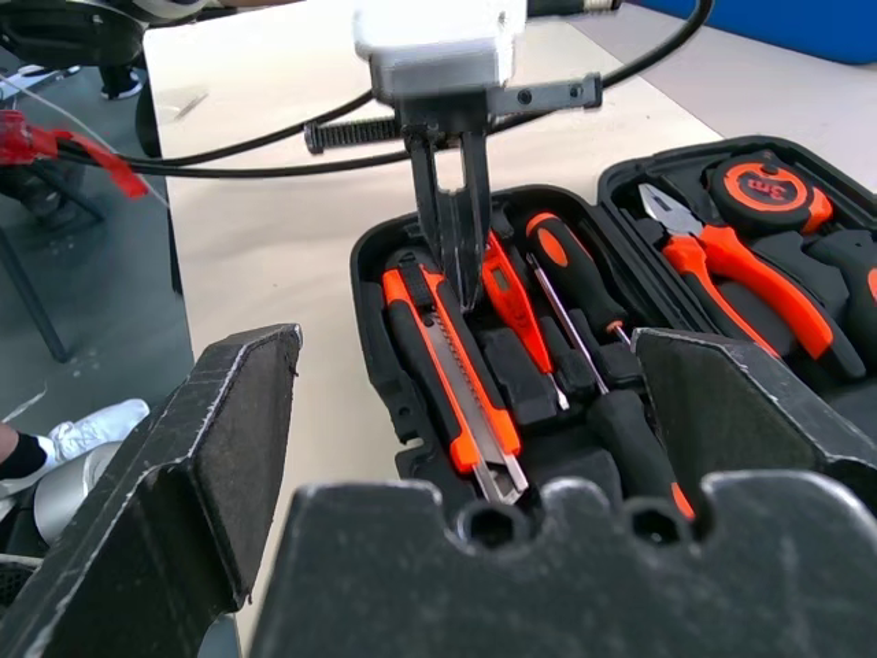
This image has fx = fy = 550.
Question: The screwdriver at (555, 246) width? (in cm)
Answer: 2.1 cm.

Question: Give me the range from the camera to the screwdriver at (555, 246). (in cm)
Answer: 29.8 cm.

